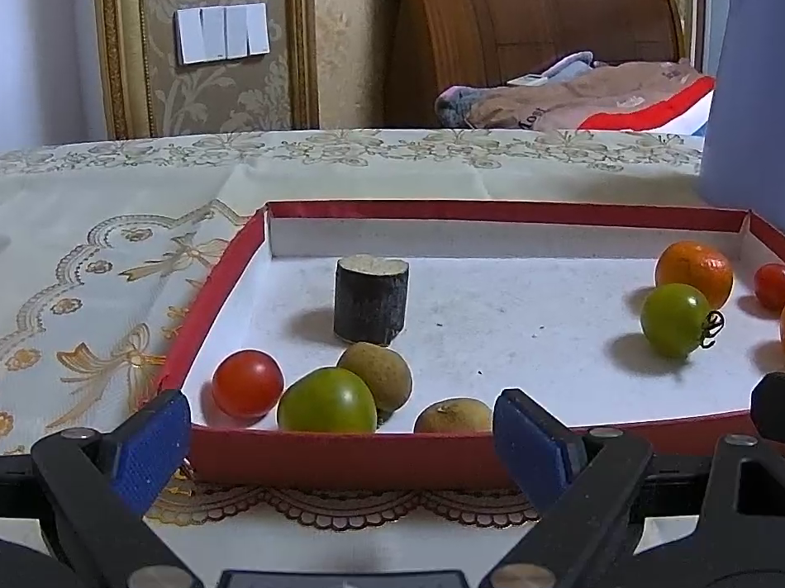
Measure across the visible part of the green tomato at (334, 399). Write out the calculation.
Actual size ≈ 3.2 cm
Edges: (281, 398), (375, 401)
Size in pixels = √((375 - 281)² + (401 - 398)²) = 94 px
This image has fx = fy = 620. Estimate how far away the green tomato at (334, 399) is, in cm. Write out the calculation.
Distance = focal length · actual size / size in pixels = 620 · 3.2 / 94 = 21.1 cm
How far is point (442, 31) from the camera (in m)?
1.215
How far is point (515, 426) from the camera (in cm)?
12.5
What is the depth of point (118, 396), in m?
0.240
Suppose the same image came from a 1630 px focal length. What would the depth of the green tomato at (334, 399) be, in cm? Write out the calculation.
Distance = focal length · actual size / size in pixels = 1630 · 3.2 / 94 = 55.5 cm
